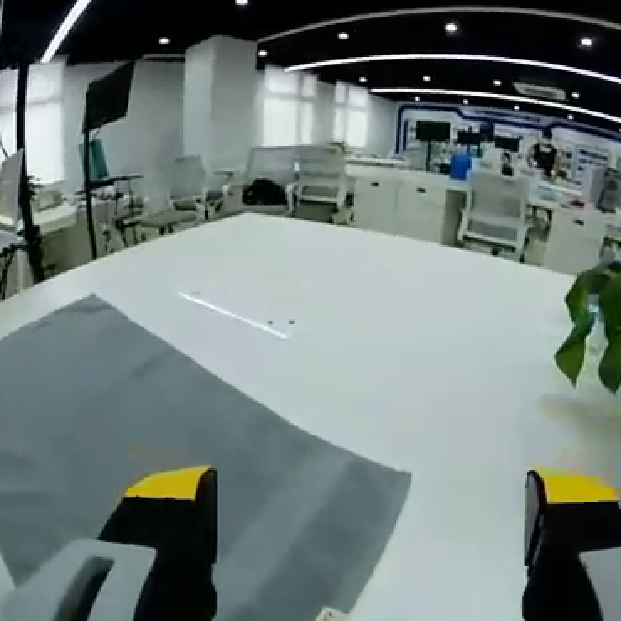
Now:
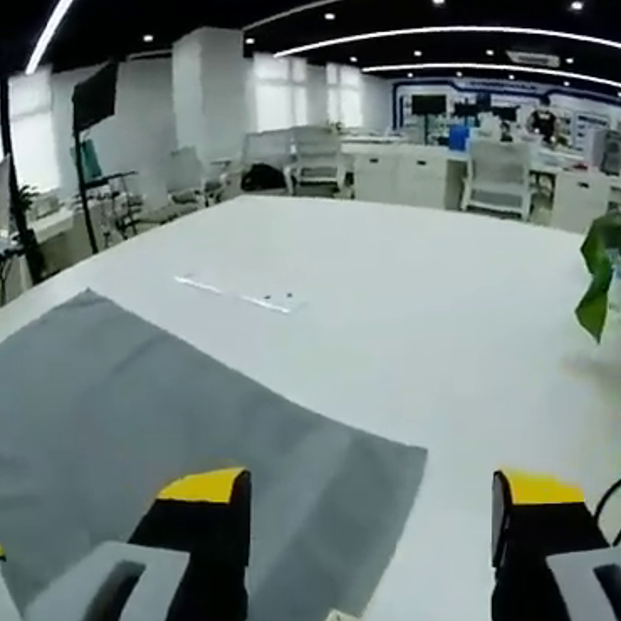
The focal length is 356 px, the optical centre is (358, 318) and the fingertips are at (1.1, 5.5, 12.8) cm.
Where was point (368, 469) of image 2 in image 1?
[359, 488]
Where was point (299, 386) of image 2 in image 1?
[300, 410]
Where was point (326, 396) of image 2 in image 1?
[324, 422]
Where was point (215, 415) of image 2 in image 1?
[224, 434]
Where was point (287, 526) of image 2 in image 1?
[286, 534]
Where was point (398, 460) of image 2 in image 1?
[387, 482]
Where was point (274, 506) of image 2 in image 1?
[273, 515]
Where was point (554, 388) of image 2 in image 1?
[530, 425]
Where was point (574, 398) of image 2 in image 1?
[549, 435]
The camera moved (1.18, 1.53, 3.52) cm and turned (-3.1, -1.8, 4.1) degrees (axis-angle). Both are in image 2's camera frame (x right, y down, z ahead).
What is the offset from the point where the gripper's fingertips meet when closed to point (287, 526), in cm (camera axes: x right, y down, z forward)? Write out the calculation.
In image 1: (286, 534)
Lens distortion: significant, but it mostly cancels in the depth
With the camera's turn undone = (286, 534) rotated by (3.1, 1.8, -4.1) degrees = (314, 511)
Shift in x = 314 − 287 = 27 px
Pixels from centre = 314 − 358 = -44 px
Depth = (focal length × move right − pixels from centre × move ahead) / shift = (356 × 1.18 − (-44) × 3.52) / 27 = (420.08 − (-154.88)) / 27 = 574.96 / 27 = 21.3 cm
Right of the camera ≈ -4.9 cm
Down from the camera ≈ 14.5 cm
From the fingertips = (right, down, depth) − fingertips = (-4.9, 14.5, 21.3) − (1.1, 5.5, 12.8) = (-6.0, 9.0, 8.5) cm
Between the fingers? no
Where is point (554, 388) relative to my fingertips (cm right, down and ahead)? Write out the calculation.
In image 1: (530, 425)
Lens distortion: too large to triangulate
Depth by eye ≈ 31.0 cm
Right of the camera ≈ 19.6 cm
Down from the camera ≈ 7.0 cm
From the fingertips = (right, down, depth) − fingertips = (19.6, 7.0, 31.0) − (1.1, 5.5, 12.8) = (18.5, 1.5, 18.2) cm
Between the fingers? no
